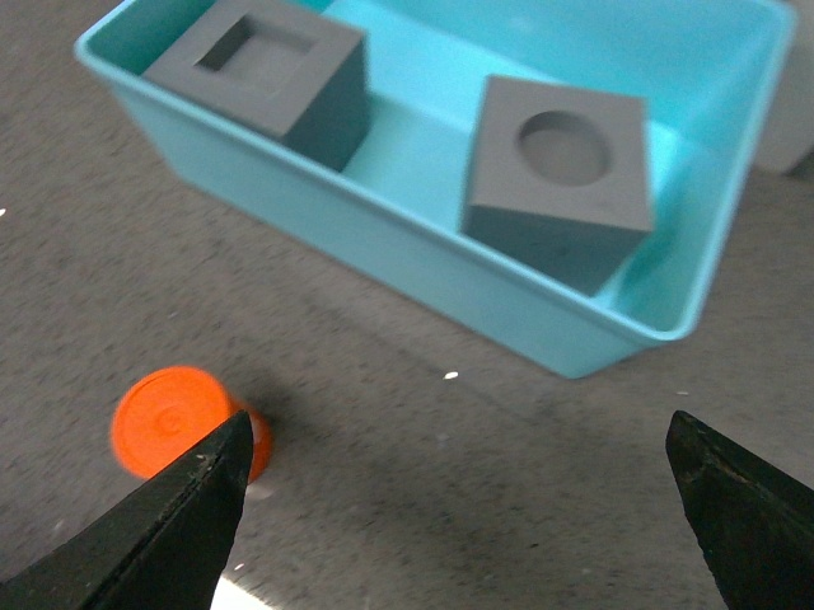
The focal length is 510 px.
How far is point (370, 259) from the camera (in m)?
0.29
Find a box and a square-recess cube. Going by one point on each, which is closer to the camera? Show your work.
Box: pixel (702, 60), depth ~ 33.0 cm
Square-recess cube: pixel (275, 66), depth ~ 29.4 cm
Depths: 29.4 < 33.0
Closer: square-recess cube
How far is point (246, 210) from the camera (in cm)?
32.6
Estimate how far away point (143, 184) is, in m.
0.34
